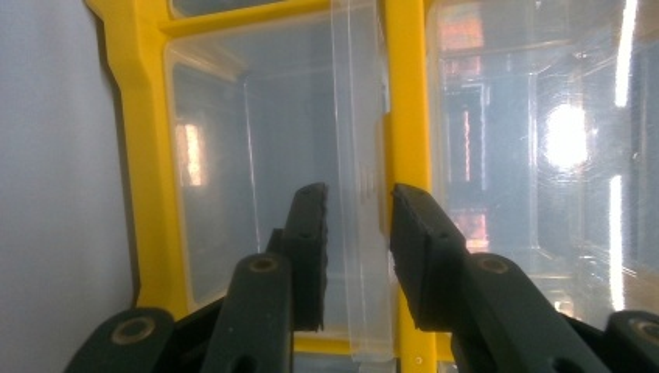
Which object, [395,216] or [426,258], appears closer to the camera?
[426,258]

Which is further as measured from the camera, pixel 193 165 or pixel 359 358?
pixel 193 165

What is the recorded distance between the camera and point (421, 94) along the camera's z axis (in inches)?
4.11

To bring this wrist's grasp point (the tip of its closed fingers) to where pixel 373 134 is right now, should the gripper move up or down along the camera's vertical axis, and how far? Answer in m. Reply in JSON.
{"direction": "up", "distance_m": 0.023}

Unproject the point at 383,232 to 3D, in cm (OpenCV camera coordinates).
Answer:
(1.8, 1.5, 11.1)

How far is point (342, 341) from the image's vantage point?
0.397ft

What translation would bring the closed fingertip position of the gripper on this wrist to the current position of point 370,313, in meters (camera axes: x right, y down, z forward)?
(0.005, 0.036, 0.000)

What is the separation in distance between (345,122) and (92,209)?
98 mm

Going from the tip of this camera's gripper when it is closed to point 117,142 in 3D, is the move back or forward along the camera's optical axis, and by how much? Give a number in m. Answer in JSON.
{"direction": "forward", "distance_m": 0.022}

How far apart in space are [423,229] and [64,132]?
0.397ft

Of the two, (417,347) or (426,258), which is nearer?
(426,258)

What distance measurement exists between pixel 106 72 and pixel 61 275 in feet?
0.25

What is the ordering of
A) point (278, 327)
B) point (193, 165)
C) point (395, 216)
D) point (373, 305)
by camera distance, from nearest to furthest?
1. point (278, 327)
2. point (395, 216)
3. point (373, 305)
4. point (193, 165)

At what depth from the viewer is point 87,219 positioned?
0.12m

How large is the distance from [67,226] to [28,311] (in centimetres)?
2.8

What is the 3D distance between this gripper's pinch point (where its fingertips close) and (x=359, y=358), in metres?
0.05

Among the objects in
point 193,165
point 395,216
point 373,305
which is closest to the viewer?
point 395,216

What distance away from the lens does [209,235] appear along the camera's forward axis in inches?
5.50

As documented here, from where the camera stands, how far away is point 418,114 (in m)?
0.10

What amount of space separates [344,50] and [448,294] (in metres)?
0.08

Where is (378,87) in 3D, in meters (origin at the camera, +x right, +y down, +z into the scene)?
(0.016, -0.031, 0.108)

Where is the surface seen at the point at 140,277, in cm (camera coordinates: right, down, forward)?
(-7.5, 3.6, 13.4)

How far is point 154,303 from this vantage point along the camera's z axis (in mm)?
131

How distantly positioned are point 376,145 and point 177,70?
0.08 m

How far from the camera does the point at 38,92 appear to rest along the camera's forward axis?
0.11 meters

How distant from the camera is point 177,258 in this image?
13.2 cm

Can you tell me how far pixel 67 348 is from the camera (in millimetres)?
114
